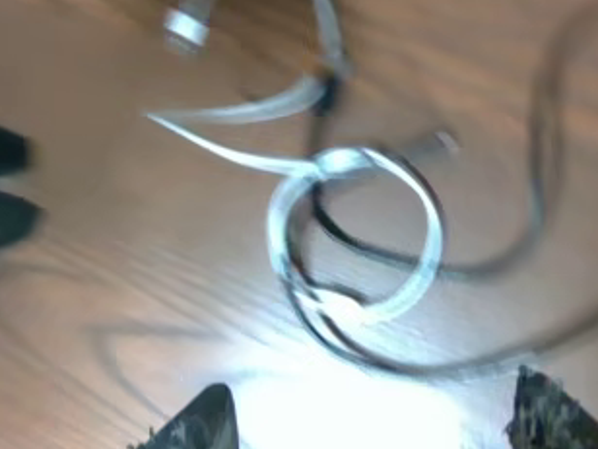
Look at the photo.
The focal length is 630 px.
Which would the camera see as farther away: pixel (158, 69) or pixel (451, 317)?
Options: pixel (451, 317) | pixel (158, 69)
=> pixel (158, 69)
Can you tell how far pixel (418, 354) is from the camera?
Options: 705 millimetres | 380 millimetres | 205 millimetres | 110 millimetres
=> 380 millimetres
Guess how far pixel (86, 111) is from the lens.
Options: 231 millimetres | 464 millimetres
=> 464 millimetres
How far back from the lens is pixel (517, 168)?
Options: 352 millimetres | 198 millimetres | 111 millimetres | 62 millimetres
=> 352 millimetres
